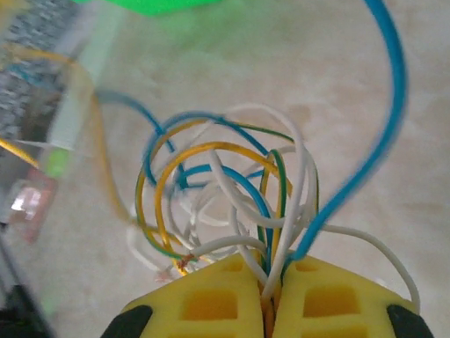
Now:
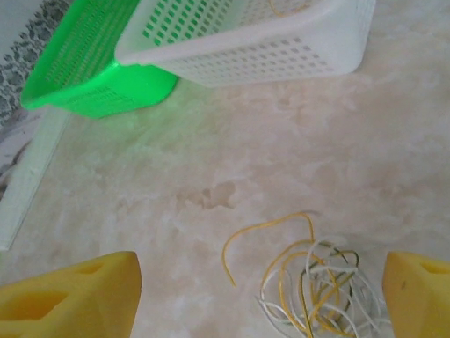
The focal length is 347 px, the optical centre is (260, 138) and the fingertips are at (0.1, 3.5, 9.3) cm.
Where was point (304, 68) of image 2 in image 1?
out of view
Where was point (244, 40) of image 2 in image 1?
out of view
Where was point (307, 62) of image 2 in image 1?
out of view
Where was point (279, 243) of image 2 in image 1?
[367, 194]
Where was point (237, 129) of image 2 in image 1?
[318, 38]
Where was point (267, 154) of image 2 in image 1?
[358, 74]
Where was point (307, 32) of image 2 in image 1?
out of view
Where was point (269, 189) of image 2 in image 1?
[358, 122]
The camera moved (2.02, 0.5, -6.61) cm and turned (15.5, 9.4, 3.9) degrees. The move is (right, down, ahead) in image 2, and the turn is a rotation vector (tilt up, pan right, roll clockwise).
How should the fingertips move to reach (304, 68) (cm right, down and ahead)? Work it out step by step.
Same point in image 1: out of view, so can't triangulate
Estimated depth ≈ 29.9 cm
Right of the camera = (x - centre x) · depth / focal length = (304 - 260) · 29.9 / 347 = 3.8 cm
Down from the camera = (y - centre y) · depth / focal length = (68 - 138) · 29.9 / 347 = -6.0 cm
From the fingertips = (right, down, depth) - fingertips = (3.8, -6.0, 29.9) - (0.1, 3.5, 9.3) = (3.7, -9.5, 20.6) cm
Would closing now pinch that exact spot? no
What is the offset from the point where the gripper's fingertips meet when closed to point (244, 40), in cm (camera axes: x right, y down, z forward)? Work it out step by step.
Same point in image 1: out of view, so can't triangulate
Estimated depth ≈ 23.8 cm
Right of the camera = (x - centre x) · depth / focal length = (244 - 260) · 23.8 / 347 = -1.1 cm
Down from the camera = (y - centre y) · depth / focal length = (40 - 138) · 23.8 / 347 = -6.7 cm
From the fingertips = (right, down, depth) - fingertips = (-1.1, -6.7, 23.8) - (0.1, 3.5, 9.3) = (-1.2, -10.2, 14.5) cm
Would closing now pinch that exact spot? no
